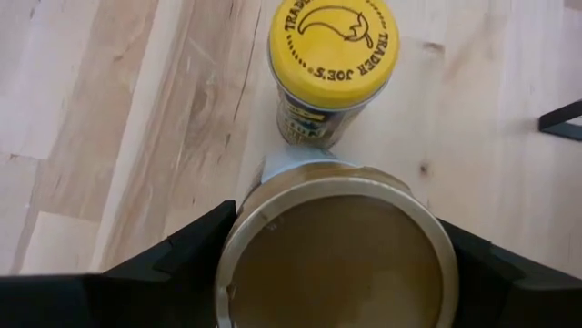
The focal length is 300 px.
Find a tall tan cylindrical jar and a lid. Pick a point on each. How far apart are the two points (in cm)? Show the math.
Tall tan cylindrical jar: pixel (338, 260), depth ≈ 6.9 cm
Lid: pixel (334, 35), depth ≈ 10.4 cm
Difference in the image plane ≈ 6.8 cm
Depth difference = 10.4 - 6.9 = 3.5 cm
Distance = √(difference in the image plane² + depth difference²) = √(6.8² + 3.5²) = 7.6 cm
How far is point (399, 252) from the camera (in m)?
0.069
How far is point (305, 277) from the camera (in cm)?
6.9
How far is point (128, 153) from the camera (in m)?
0.209
